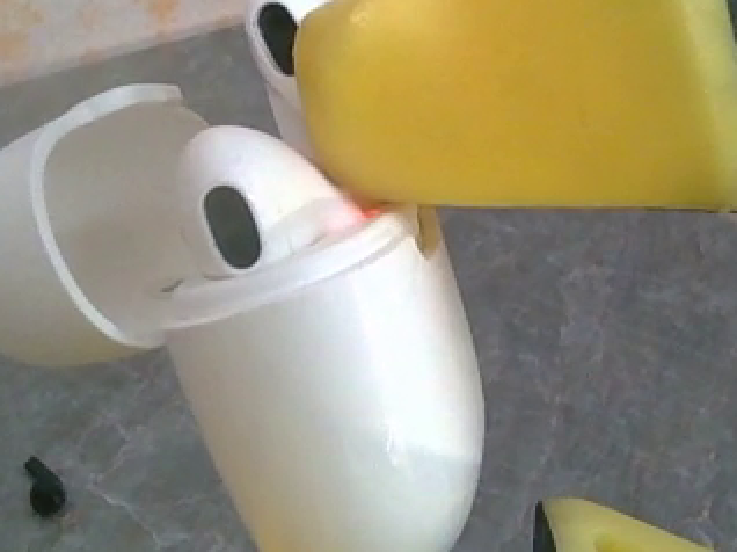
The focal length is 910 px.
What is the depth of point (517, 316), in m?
0.558
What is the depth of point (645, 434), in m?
0.499
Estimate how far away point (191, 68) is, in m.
0.728
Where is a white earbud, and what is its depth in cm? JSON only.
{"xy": [256, 202], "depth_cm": 7.1}
